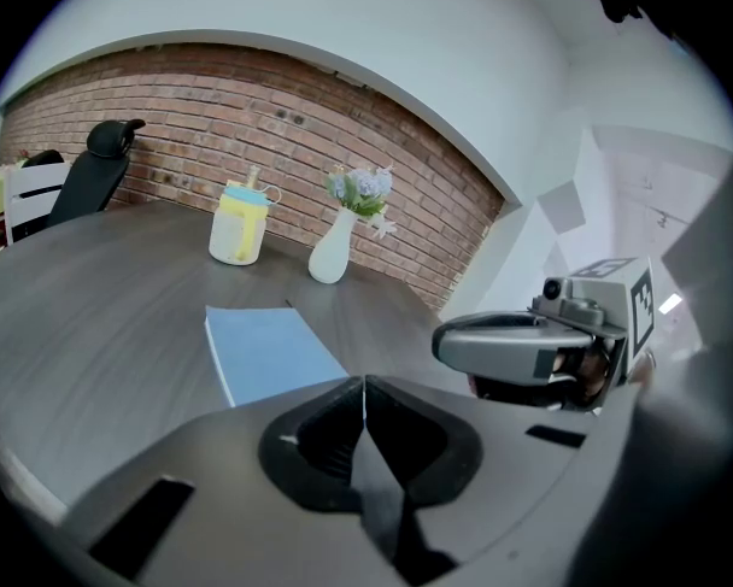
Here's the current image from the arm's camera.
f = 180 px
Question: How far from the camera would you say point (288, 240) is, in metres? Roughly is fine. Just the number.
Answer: 0.68

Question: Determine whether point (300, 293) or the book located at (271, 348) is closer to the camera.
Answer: book located at (271, 348)

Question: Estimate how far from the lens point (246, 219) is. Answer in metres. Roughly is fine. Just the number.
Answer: 0.29

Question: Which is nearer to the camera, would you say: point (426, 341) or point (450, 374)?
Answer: point (450, 374)

